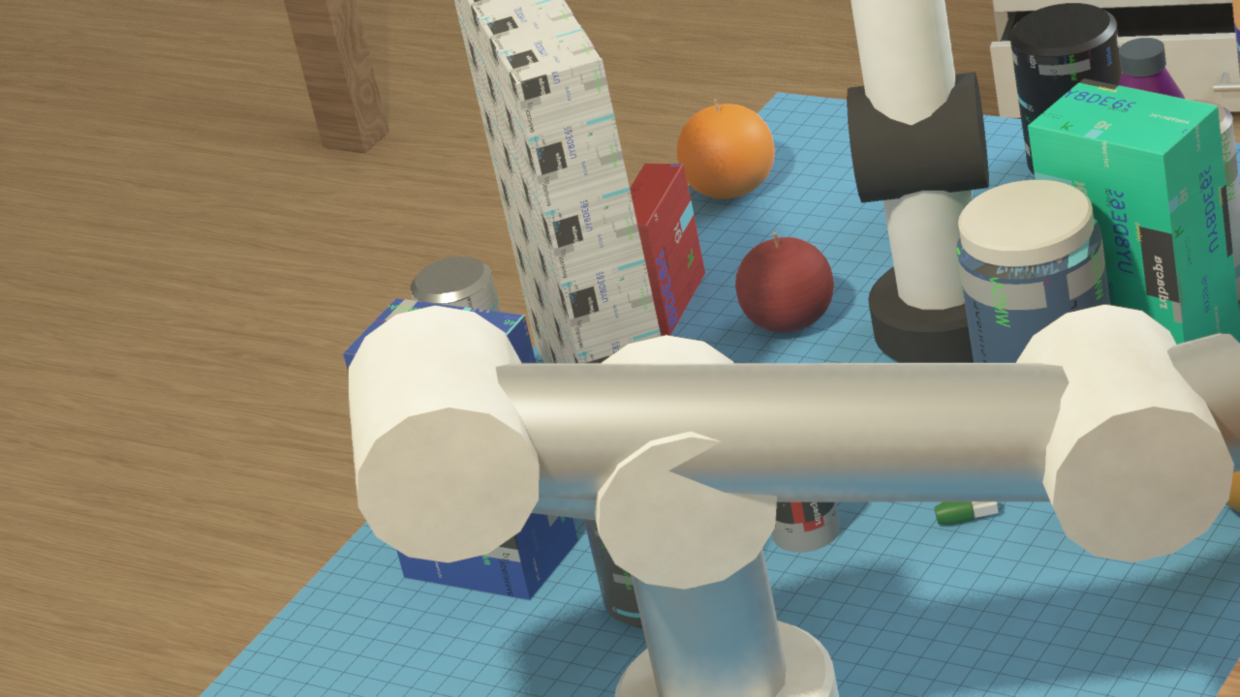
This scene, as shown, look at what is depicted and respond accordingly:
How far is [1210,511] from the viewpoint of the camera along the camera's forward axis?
5.714 ft

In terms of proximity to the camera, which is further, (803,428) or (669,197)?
(669,197)

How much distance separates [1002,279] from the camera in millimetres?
2014

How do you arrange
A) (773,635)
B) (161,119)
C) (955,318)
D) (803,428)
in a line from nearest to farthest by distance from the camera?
(803,428), (773,635), (955,318), (161,119)

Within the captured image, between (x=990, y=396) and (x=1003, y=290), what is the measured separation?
0.285 m

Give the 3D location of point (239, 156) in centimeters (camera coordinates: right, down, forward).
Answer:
(-50.3, -25.4, 440.4)

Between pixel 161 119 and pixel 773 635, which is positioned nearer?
pixel 773 635

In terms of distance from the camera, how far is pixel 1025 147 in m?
2.356

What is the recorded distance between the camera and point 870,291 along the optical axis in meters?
2.211

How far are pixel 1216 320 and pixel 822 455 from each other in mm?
458

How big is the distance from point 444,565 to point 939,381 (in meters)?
0.435

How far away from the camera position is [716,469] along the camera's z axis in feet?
5.720

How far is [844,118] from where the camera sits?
2484 millimetres

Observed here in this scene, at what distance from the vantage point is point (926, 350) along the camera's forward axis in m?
2.166

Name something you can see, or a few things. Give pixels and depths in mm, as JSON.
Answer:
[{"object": "box", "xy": [667, 239], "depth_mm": 2260}]

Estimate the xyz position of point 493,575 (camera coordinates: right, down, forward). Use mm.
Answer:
(-78, 139, 2046)

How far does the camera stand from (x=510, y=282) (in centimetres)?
399.8

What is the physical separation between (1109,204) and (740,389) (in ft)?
1.333
